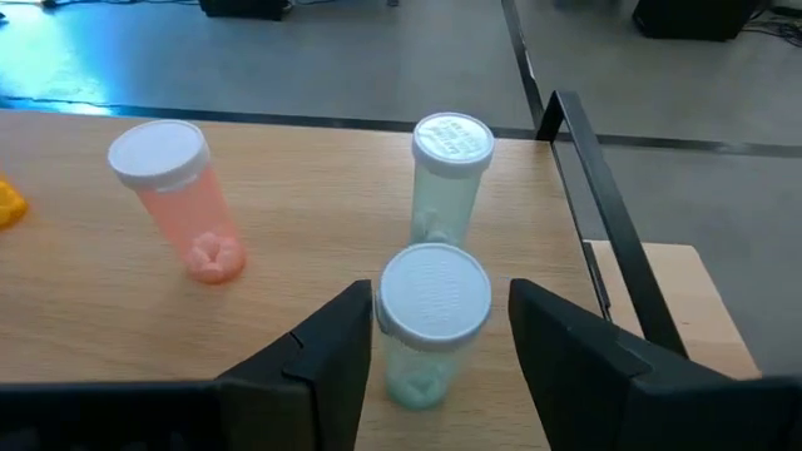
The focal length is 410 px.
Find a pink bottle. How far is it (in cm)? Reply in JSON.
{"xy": [176, 199], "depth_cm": 12.2}
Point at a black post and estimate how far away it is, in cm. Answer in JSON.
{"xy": [618, 218], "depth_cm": 15.3}
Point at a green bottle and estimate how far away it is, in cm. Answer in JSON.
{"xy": [426, 328], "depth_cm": 8.8}
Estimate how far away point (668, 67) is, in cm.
228.1
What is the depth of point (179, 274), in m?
0.161
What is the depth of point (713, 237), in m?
1.461
